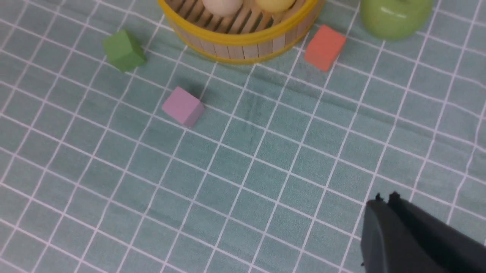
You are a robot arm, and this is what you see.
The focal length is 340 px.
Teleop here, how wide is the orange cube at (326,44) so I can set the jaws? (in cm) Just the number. 3.8
